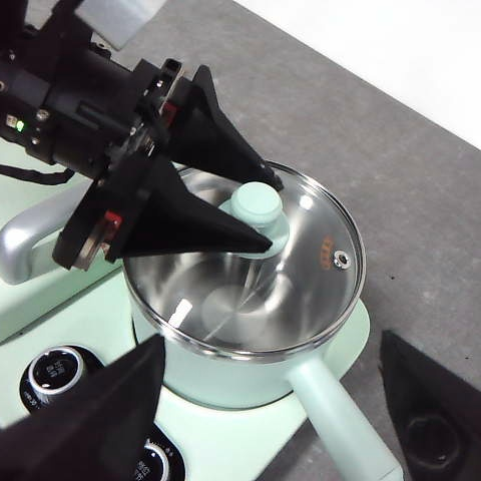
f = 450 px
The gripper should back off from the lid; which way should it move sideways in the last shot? left
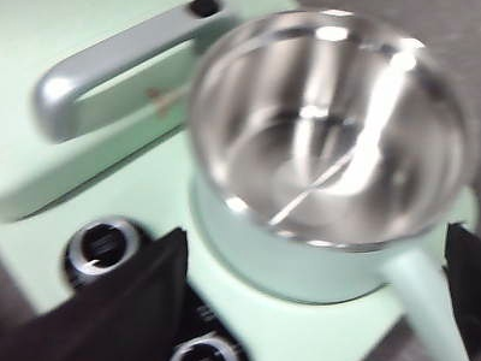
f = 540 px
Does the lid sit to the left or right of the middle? left
